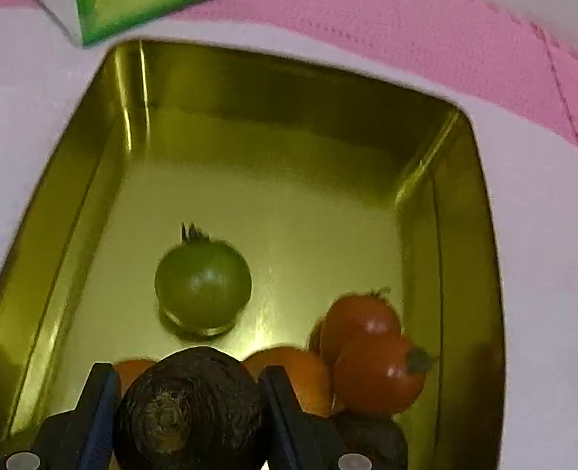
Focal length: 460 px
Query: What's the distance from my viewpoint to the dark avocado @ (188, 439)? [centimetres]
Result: About 9.0 cm.
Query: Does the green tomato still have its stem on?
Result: Yes, it does
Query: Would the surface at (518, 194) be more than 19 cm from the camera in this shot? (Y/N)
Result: Y.
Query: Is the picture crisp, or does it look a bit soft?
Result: A bit soft and grainy
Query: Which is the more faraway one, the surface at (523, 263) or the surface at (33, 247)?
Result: The surface at (523, 263).
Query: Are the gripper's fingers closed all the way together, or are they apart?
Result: Apart, around a dark round object
